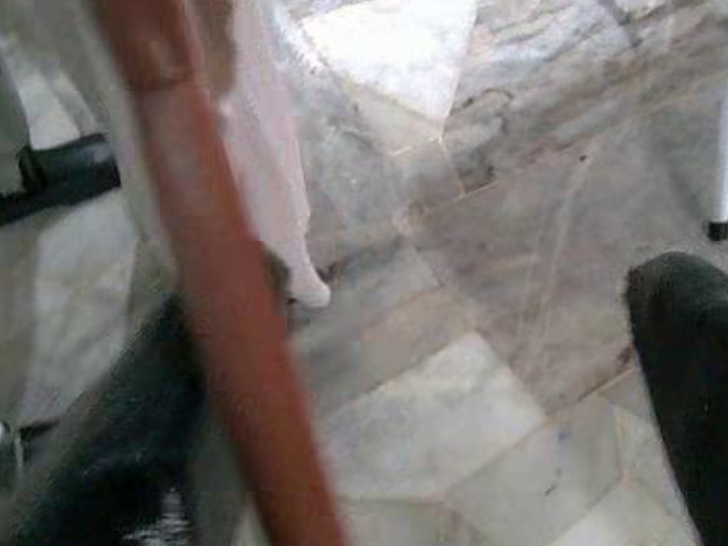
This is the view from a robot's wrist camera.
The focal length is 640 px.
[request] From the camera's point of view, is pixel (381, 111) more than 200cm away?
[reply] No
